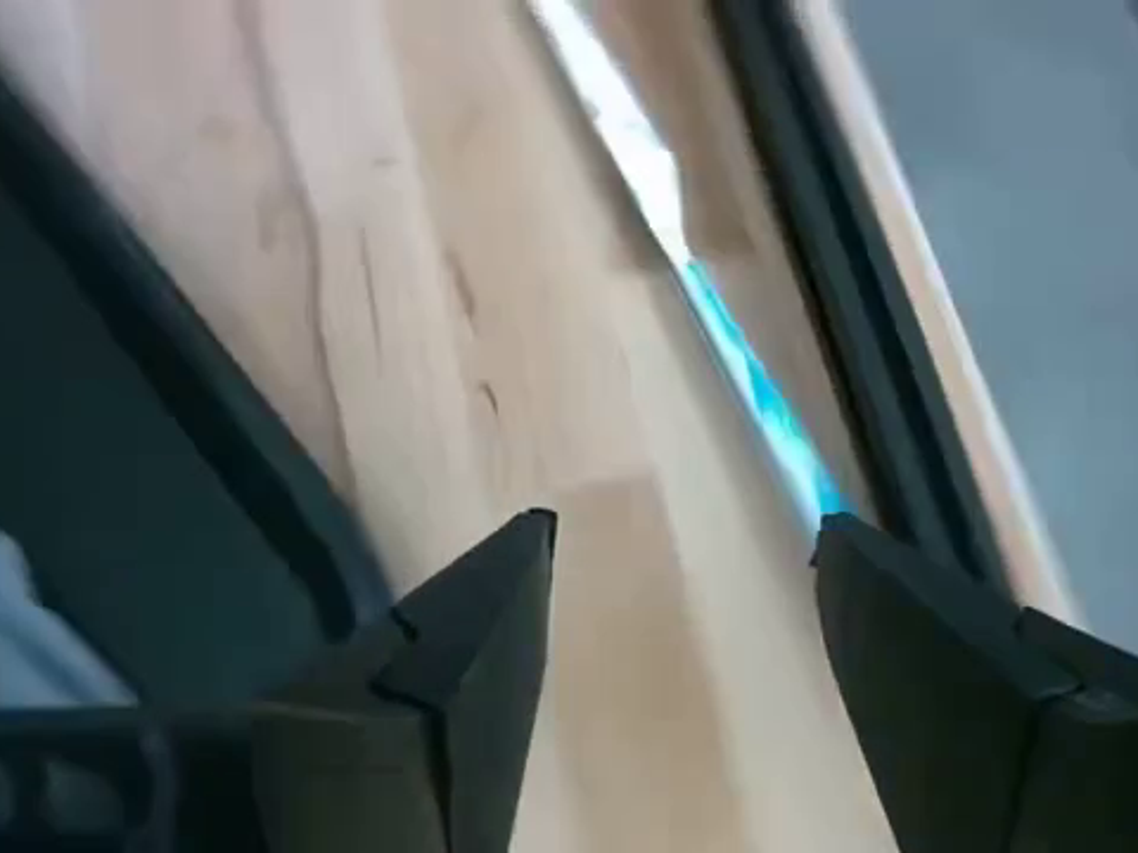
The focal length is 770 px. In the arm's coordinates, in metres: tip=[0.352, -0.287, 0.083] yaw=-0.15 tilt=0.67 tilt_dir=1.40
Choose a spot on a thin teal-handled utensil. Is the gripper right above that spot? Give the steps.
Thin teal-handled utensil: at (643, 157)
Where the gripper would land: (662, 603)
Offset right in the image ≈ -0.004 m
Offset up in the image ≈ 0.129 m
Image right, in the arm's axes = (cos(yaw), sin(yaw)) = (cos(-0.15), sin(-0.15)) = (0.989, -0.149)
Image up, in the arm's axes = (-sin(yaw), cos(yaw)) = (0.149, 0.989)
Move = offset right × image right + offset up × image up = -0.004 × (0.989, -0.149) + 0.129 × (0.149, 0.989) = (0.015, 0.128) m
New position = tip + move = (0.352, -0.287) + (0.015, 0.128) = (0.367, -0.159) m
Length of the move = √(0.015² + 0.128²) = 0.129 m
Lined up (within 0.02 m)? 0.129 ≥ 0.02, so no
